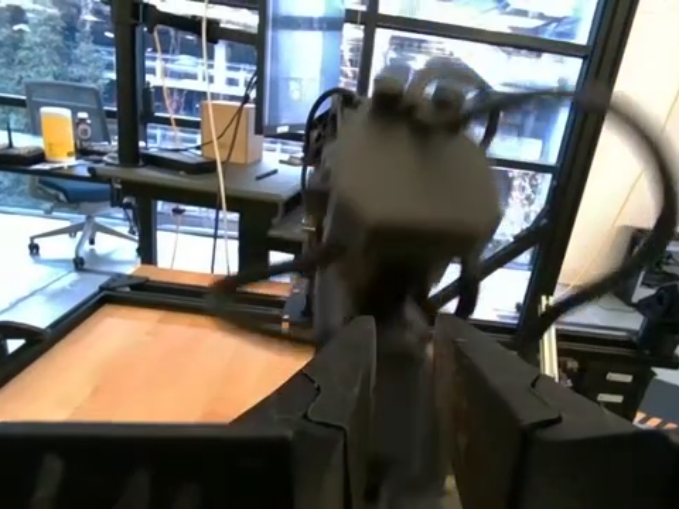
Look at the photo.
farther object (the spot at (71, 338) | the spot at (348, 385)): The spot at (71, 338)
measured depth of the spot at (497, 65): 3143 millimeters
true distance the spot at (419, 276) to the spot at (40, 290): 2934 millimeters
